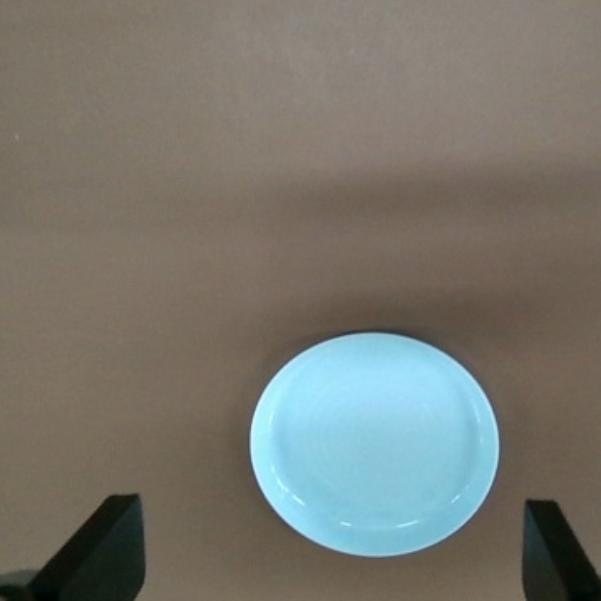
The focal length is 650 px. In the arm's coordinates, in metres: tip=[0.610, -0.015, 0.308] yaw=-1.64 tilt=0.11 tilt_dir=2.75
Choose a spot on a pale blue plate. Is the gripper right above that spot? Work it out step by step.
Pale blue plate: pixel (372, 429)
Where the gripper would land: (378, 269)
Offset right in the picture ≈ -0.006 m
Offset up in the picture ≈ -0.124 m
Picture right, in the arm's axes = (cos(yaw), sin(yaw)) = (cos(-1.64), sin(-1.64)) = (-0.069, -0.998)
Picture up, in the arm's axes = (-sin(yaw), cos(yaw)) = (0.998, -0.069)
Move = offset right * picture right + offset up * picture up = -0.006 * (-0.069, -0.998) + (-0.124) * (0.998, -0.069) = (-0.123, 0.015) m
Target = tip + move = (0.610, -0.015) + (-0.123, 0.015) = (0.487, 0.000) m
Distance to move = sqrt((-0.123)^2 + 0.015^2) = 0.124 m
Lined up (within 0.02 m)? 0.124 >= 0.02, so no
